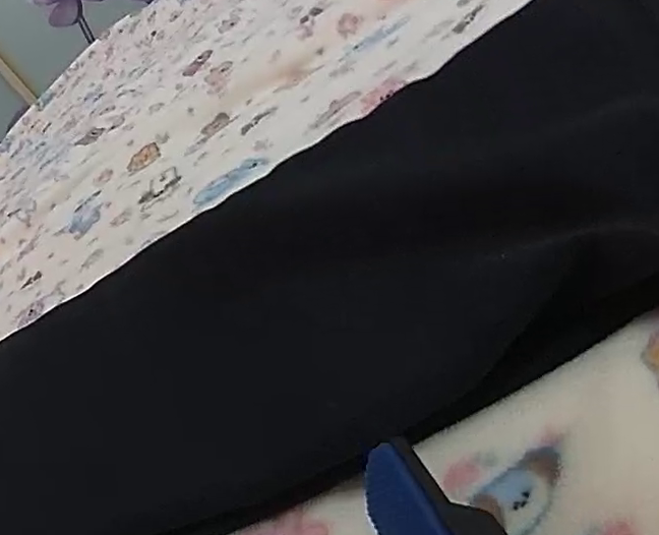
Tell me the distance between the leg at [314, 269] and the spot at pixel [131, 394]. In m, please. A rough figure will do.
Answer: Approximately 0.08 m.
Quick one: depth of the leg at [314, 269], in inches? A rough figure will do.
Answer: Estimated at 8 in.
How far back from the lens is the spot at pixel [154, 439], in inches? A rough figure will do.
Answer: About 8 in from the camera.
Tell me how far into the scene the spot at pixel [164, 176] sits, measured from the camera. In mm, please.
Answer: Approximately 416 mm.
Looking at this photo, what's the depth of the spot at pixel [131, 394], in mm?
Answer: 219 mm, roughly.
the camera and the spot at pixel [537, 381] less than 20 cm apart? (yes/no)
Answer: Yes.
